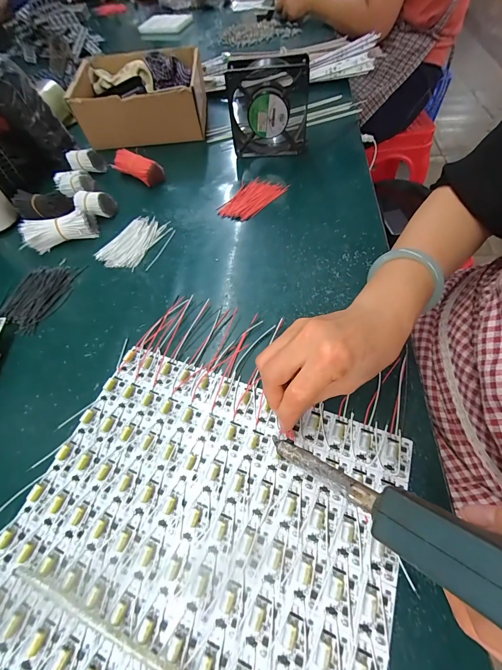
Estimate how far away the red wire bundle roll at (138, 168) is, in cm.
49.4
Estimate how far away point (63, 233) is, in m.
0.405
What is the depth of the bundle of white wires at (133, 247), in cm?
41.8
